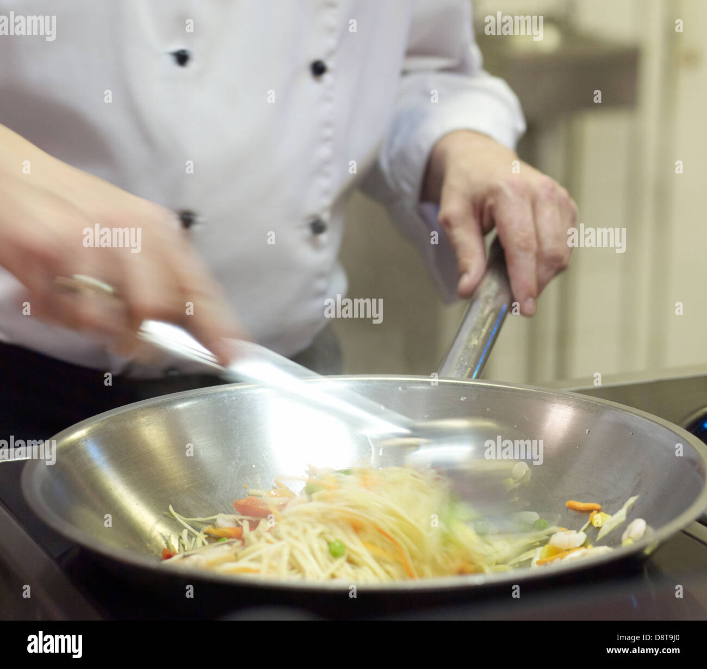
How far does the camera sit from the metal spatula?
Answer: approx. 66.0 cm
